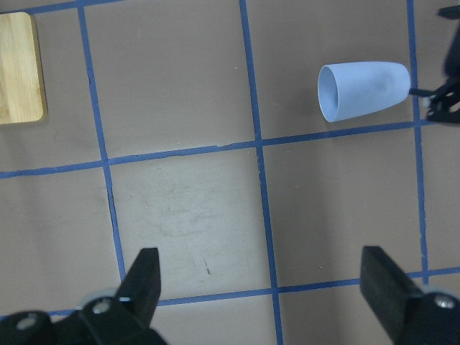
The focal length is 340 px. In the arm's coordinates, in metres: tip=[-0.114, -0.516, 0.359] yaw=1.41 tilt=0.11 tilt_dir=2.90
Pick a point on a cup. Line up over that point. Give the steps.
Cup: at (353, 89)
Going straight down, the gripper lands at: (246, 174)
Offset right in the picture ~ 0.135 m
Offset up in the picture ~ 0.115 m
Picture right, in the arm's axes = (cos(yaw), sin(yaw)) = (cos(1.41), sin(1.41)) = (0.160, 0.987)
Picture up, in the arm's axes = (-sin(yaw), cos(yaw)) = (-0.987, 0.160)
Move = offset right * picture right + offset up * picture up = 0.135 * (0.160, 0.987) + 0.115 * (-0.987, 0.160) = (-0.092, 0.152) m
New position = tip + move = (-0.114, -0.516) + (-0.092, 0.152) = (-0.206, -0.364) m
Distance to move = sqrt((-0.092)**2 + 0.152**2) = 0.178 m
Lined up to begin with (within 0.02 m)? 0.178 >= 0.02, so no
